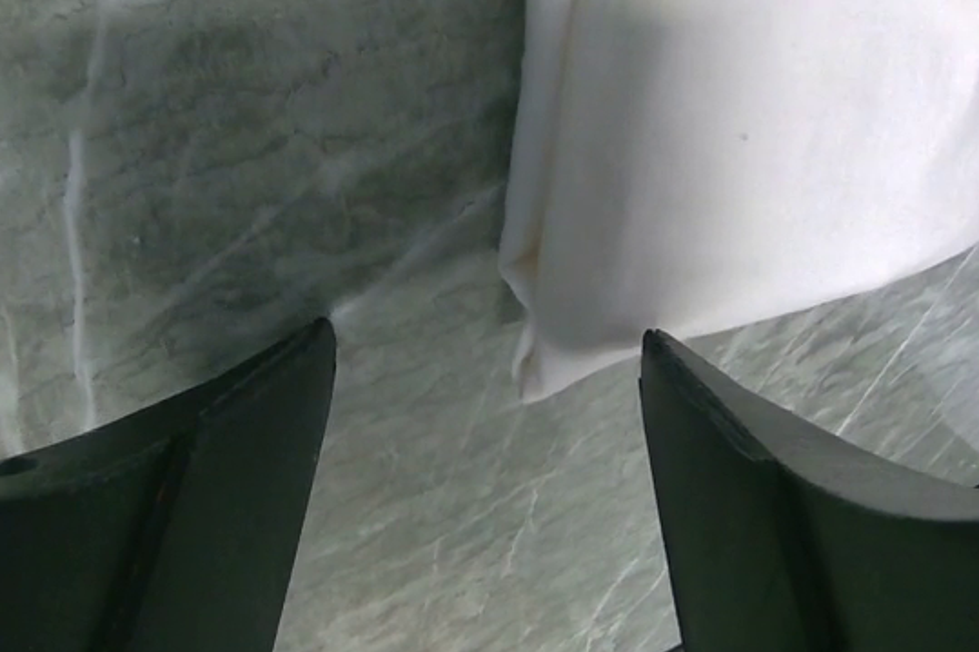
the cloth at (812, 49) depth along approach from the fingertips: 3 cm
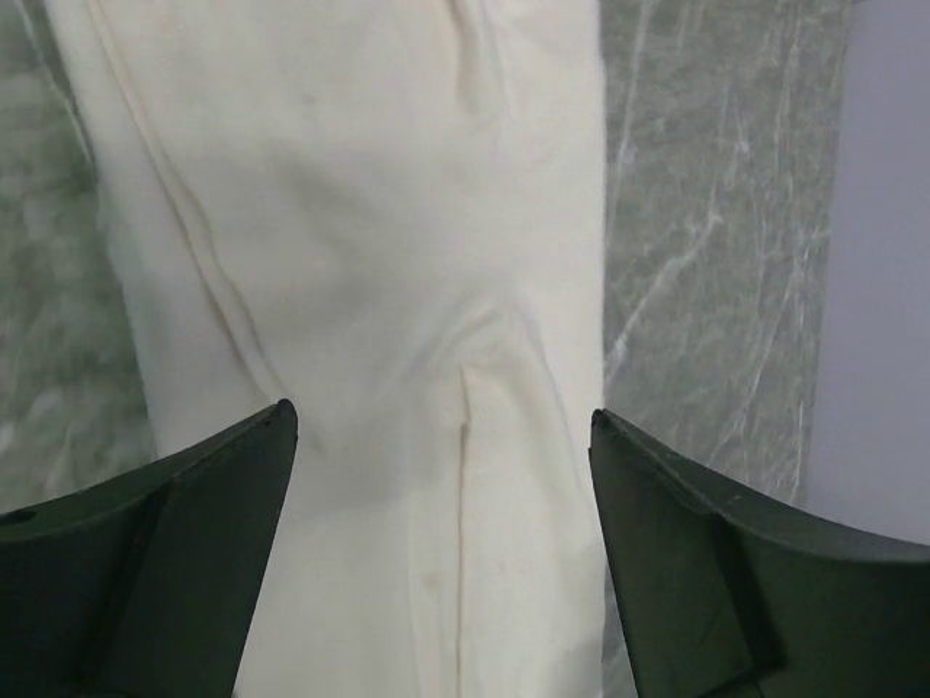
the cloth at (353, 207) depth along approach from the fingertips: 11 cm
